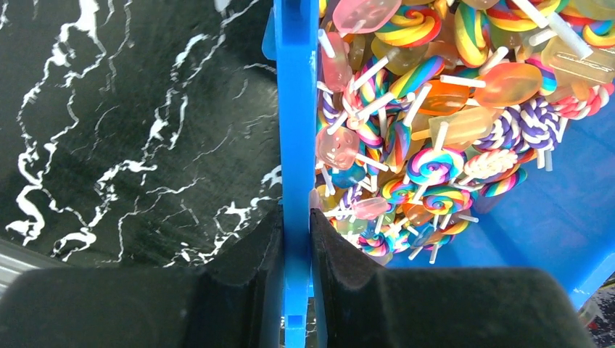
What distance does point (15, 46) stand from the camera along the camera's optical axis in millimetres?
179

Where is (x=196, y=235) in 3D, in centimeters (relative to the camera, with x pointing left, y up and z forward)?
(9.3, -5.2, 27.6)

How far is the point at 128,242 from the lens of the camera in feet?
0.91

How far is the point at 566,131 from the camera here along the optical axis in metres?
0.19

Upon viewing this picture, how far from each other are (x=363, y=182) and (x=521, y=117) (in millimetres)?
102

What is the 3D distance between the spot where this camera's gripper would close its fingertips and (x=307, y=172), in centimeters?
4.8

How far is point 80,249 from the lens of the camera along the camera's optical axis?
281 mm

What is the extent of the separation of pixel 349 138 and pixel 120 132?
0.510 feet

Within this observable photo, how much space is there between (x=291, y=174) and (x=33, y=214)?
0.27 metres

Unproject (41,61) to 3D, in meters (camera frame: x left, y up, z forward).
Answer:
(0.155, 0.069, 0.185)

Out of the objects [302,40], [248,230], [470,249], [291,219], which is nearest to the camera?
[302,40]

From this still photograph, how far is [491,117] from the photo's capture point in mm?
178

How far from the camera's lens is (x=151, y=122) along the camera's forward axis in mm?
211

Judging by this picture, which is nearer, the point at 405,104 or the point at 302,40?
the point at 302,40

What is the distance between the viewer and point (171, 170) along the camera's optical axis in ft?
0.77

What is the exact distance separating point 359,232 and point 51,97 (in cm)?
22.3

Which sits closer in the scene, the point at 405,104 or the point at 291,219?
the point at 291,219

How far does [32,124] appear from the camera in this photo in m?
0.21

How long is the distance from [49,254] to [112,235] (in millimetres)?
69

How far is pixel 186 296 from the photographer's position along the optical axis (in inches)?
1.29

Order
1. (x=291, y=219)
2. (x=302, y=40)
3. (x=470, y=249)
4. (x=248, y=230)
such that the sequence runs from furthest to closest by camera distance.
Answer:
(x=248, y=230) → (x=470, y=249) → (x=291, y=219) → (x=302, y=40)

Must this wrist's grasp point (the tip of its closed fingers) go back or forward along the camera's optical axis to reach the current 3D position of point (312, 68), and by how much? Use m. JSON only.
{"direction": "back", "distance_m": 0.061}

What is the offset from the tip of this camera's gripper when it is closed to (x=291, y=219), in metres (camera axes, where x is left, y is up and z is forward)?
(0.001, 0.002, -0.036)

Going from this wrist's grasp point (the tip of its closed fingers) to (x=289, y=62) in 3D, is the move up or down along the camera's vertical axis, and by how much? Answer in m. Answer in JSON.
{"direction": "up", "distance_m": 0.049}

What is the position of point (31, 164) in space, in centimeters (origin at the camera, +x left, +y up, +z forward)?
(19.8, 0.9, 22.6)

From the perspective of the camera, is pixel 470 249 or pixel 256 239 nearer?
pixel 256 239

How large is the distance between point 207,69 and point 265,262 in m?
0.15
